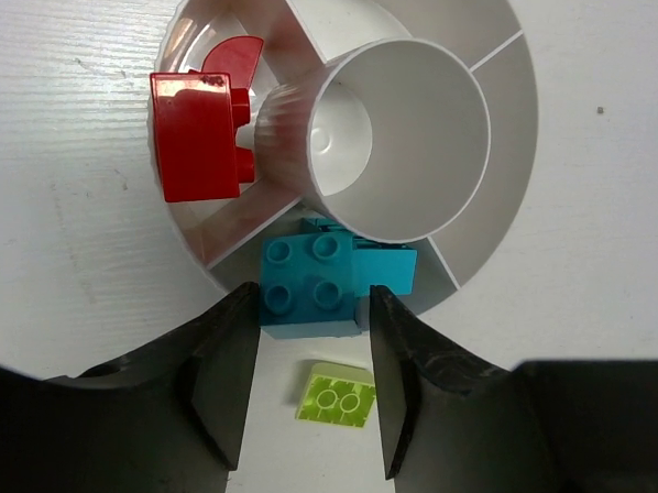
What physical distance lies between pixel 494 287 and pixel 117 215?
24.7cm

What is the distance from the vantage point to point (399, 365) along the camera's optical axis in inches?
3.37

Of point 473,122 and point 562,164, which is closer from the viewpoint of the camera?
point 473,122

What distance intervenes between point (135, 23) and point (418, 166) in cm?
14.9

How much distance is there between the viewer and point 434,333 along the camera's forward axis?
0.098 meters

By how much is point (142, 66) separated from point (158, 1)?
0.031m

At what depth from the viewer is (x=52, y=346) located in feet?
0.737

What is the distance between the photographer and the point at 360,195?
0.687 ft

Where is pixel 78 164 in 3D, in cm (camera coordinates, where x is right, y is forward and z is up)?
(-12.2, 20.8, 4.0)

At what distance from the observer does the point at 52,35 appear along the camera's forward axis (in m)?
0.192

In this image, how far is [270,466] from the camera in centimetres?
28.5

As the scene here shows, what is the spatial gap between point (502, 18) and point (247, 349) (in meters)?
0.149

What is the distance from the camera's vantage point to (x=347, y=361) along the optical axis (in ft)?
0.931

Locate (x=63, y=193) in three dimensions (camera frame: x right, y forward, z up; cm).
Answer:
(-13.0, 20.9, 2.6)

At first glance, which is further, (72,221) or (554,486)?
(72,221)

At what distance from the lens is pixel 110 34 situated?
199 millimetres

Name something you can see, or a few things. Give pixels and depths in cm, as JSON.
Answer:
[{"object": "cyan brick", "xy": [316, 283], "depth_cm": 14.2}, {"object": "red brick", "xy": [200, 133], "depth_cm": 11.5}, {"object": "white dish", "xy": [504, 142], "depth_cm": 18.3}]

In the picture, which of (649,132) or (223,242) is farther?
(649,132)
